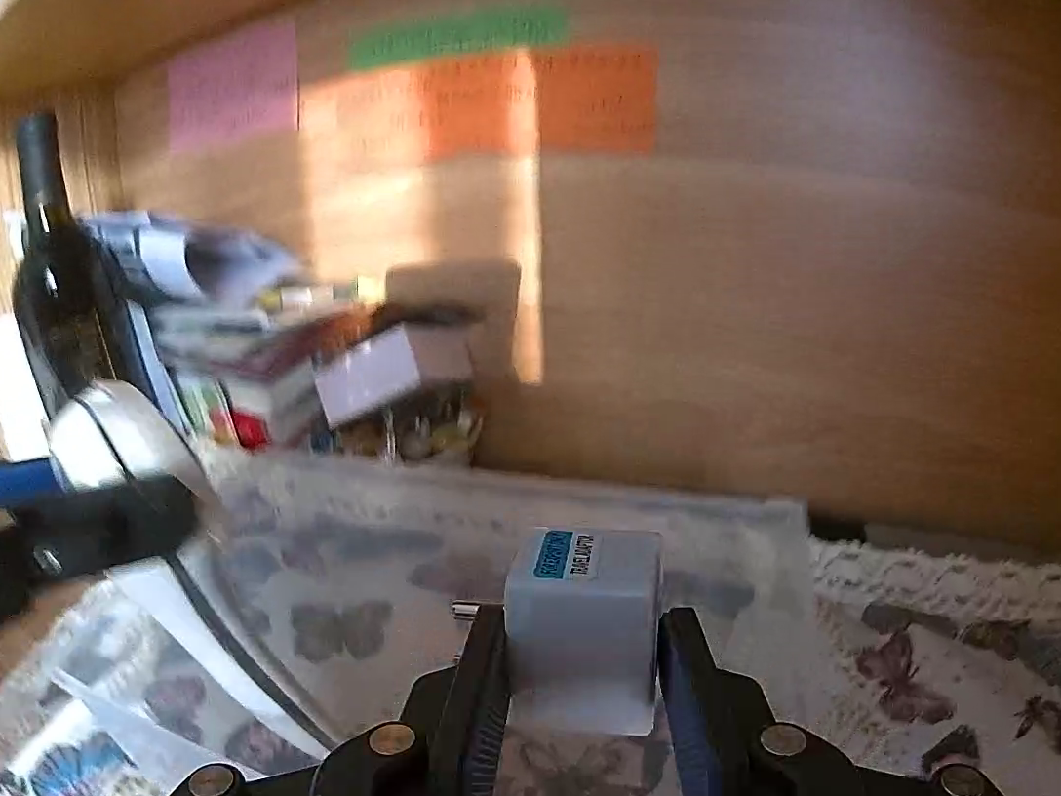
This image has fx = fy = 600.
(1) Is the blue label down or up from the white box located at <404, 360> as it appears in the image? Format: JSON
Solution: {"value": "down"}
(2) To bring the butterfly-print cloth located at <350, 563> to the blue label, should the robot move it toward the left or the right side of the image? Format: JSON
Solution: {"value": "right"}
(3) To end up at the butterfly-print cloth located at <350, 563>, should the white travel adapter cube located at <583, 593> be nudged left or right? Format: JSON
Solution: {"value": "left"}
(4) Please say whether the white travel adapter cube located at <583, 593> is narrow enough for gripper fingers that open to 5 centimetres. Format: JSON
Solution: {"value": true}
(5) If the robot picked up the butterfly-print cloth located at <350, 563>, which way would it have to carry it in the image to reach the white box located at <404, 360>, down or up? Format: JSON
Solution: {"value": "up"}
